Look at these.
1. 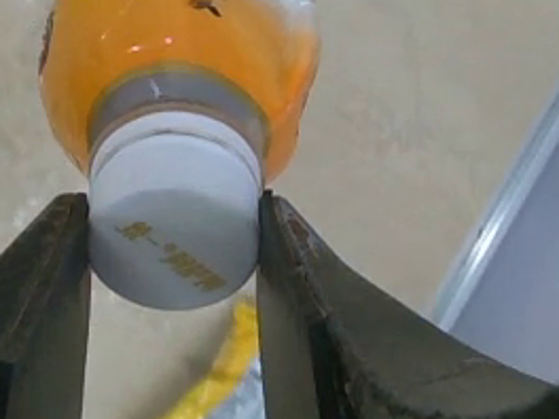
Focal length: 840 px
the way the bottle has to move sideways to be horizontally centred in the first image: right.
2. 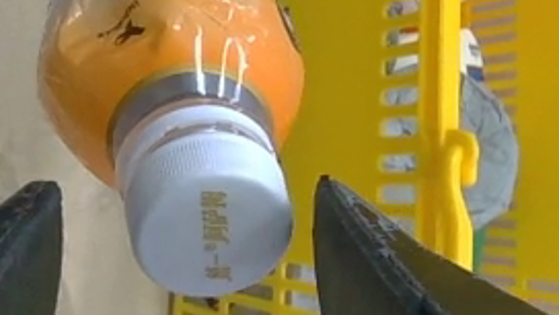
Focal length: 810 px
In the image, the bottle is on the left.
